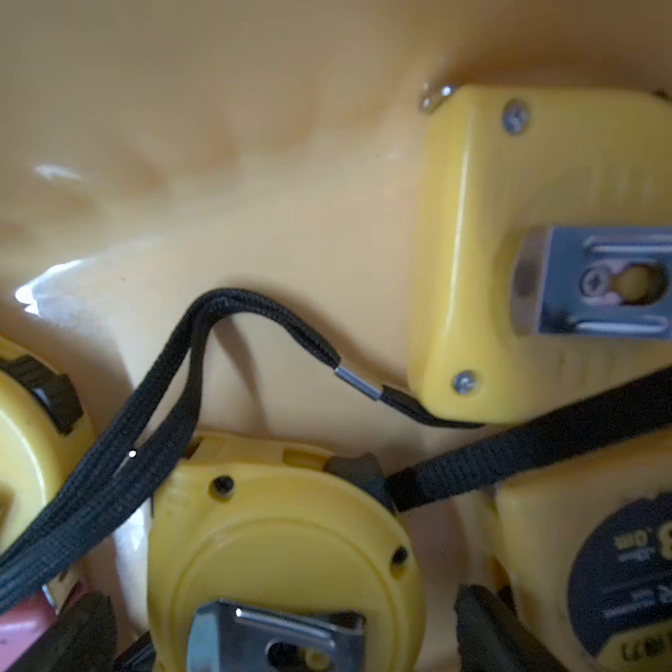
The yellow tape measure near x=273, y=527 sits 1.1 inches from the gripper's fingertips.
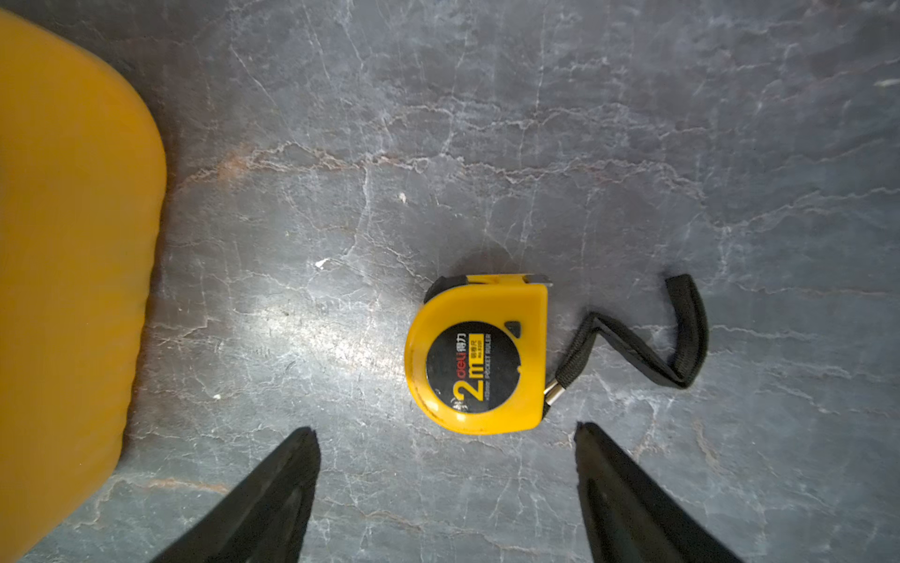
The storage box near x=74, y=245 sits 5.7 inches from the gripper's fingertips.
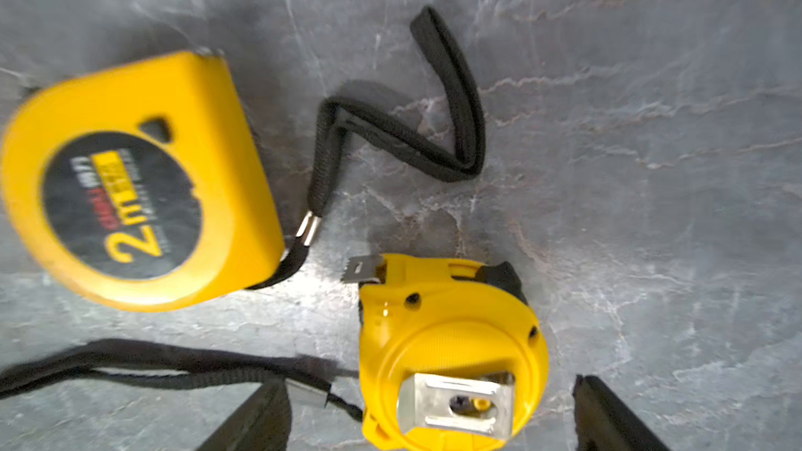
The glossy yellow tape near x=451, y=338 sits 0.7 inches from the gripper's fingertips.
